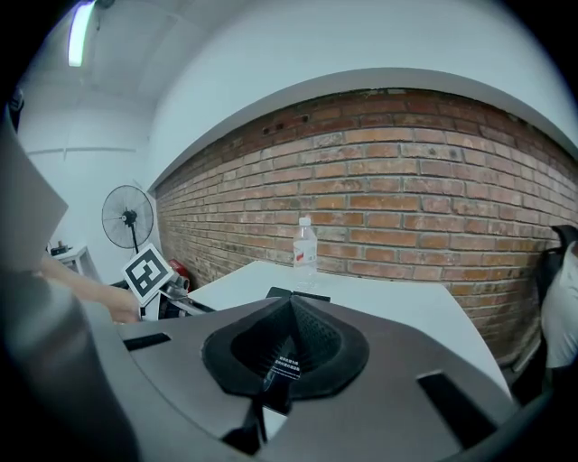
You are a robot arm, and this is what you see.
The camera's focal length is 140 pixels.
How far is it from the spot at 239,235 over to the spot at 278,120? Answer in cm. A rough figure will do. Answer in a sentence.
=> The distance from the spot at 239,235 to the spot at 278,120 is 61 cm.
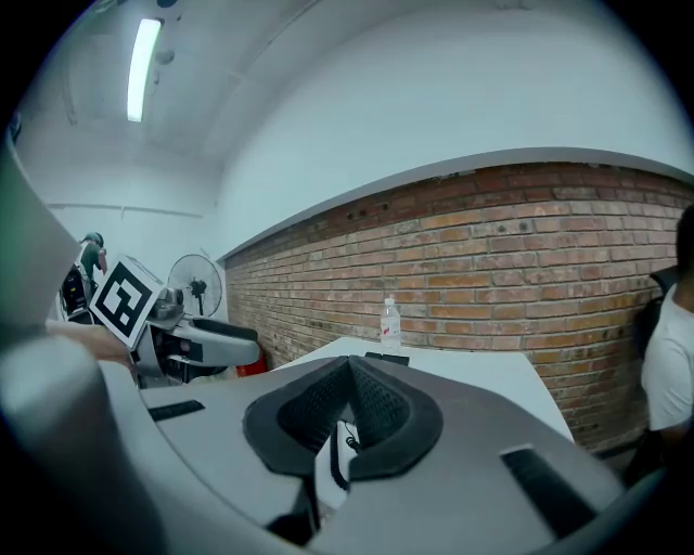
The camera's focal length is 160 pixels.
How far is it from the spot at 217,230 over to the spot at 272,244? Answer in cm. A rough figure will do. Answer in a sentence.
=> The distance from the spot at 217,230 to the spot at 272,244 is 158 cm.
